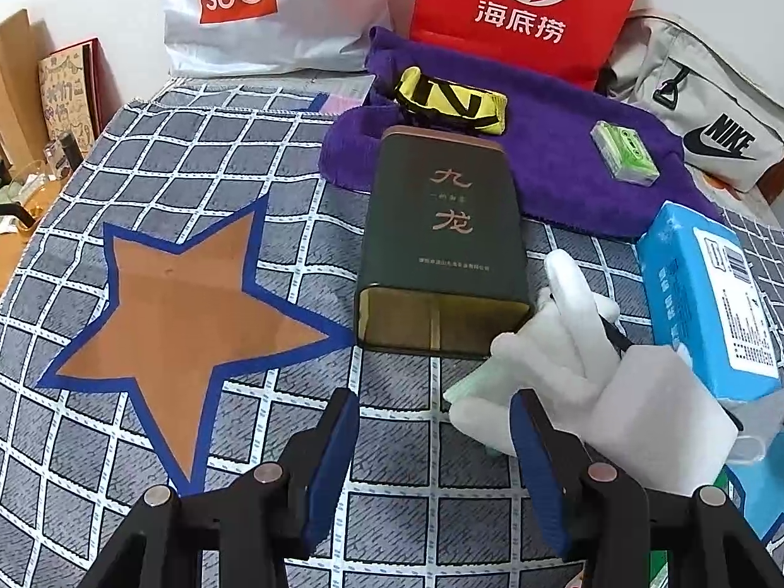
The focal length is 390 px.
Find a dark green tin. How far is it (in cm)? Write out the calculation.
Location: (444, 240)
Opposite edges: (364, 236), (526, 251)
Size in the image = √((526 − 364)² + (251 − 236)²) = 163 px
Physical size ≈ 7.5 cm
Distance from the camera = focal length × physical size / size in the image = 390 × 7.5 / 163 = 17.9 cm
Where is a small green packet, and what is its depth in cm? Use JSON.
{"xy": [624, 152], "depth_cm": 33.0}
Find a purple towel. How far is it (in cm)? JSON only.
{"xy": [555, 165], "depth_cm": 32.2}
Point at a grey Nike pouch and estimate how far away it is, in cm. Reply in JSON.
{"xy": [706, 114], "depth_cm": 35.7}
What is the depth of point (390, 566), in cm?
14.5
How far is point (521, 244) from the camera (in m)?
0.184
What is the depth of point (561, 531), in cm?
6.5
